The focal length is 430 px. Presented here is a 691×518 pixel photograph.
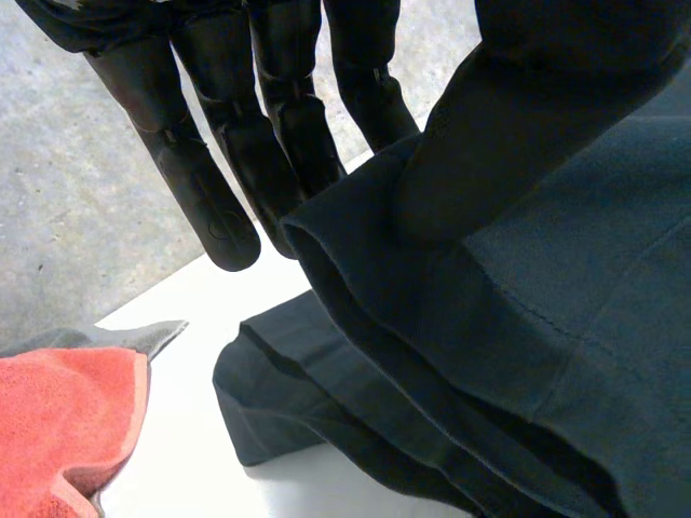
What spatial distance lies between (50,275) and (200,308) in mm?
251

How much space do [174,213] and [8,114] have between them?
8.54 inches

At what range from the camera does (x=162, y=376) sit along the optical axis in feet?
1.149

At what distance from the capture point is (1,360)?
342 mm

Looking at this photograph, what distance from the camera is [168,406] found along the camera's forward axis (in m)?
0.307

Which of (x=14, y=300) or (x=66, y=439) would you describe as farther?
(x=14, y=300)

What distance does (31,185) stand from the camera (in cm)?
52.0

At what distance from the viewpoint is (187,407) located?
29.7 centimetres

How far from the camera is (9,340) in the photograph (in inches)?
20.93

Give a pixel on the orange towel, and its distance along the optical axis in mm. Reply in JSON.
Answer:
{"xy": [54, 422], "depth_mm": 312}

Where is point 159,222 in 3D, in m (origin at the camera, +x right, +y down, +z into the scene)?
(-0.269, -0.057, 0.606)

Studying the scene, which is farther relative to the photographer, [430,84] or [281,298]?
[430,84]

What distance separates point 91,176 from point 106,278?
139 mm

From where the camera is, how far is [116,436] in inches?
11.54

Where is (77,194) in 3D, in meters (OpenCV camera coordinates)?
(-0.351, -0.088, 0.547)

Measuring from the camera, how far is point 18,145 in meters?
0.507

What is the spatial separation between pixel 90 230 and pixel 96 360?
270 mm

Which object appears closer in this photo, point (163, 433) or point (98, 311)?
point (163, 433)
